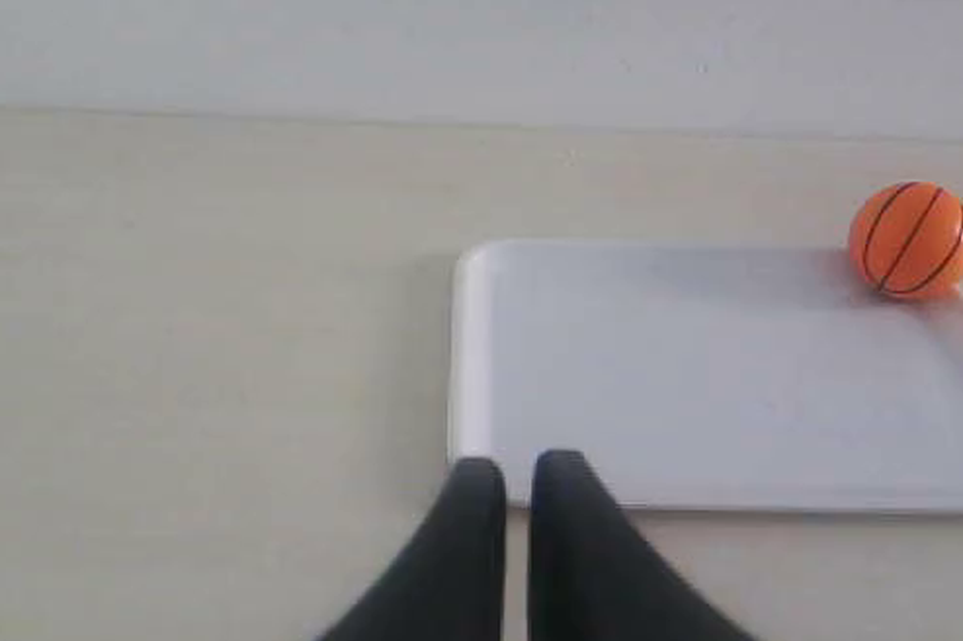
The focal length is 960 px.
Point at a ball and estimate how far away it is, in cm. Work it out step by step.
Pixel: (913, 237)
Endpoints: (912, 182), (912, 301)
Apparent span = 301 - 182 = 119 px
True span ~ 6.0 cm
Distance = focal length * true span / apparent span = 960 * 6.0 / 119 = 48.4 cm
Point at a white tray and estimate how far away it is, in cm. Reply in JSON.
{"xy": [756, 452], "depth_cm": 40.4}
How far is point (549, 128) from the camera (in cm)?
67.7
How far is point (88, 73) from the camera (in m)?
0.648
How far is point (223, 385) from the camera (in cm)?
42.6
